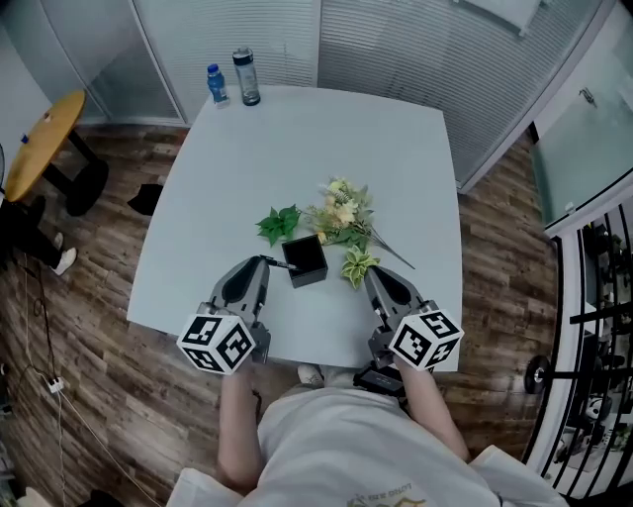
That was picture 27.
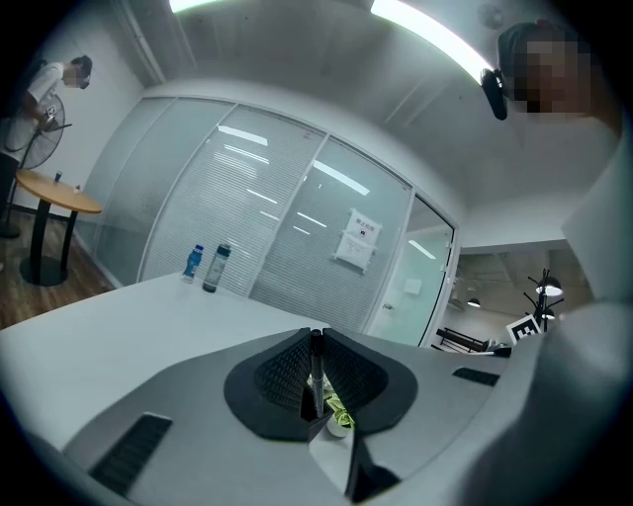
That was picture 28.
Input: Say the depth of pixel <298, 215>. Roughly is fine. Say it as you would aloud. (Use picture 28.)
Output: One hundred twenty-one centimetres
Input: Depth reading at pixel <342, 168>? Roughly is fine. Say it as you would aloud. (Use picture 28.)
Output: One hundred thirty-one centimetres
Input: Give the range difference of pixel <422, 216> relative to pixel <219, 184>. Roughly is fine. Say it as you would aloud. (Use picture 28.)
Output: Forty-nine centimetres
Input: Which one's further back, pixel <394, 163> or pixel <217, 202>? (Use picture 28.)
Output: Pixel <394, 163>
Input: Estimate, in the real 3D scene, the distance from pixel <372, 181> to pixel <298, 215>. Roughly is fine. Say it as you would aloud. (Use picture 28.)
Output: Eighty-four centimetres
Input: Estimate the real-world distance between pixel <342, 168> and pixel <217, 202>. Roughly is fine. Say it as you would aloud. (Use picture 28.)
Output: One hundred seventeen centimetres
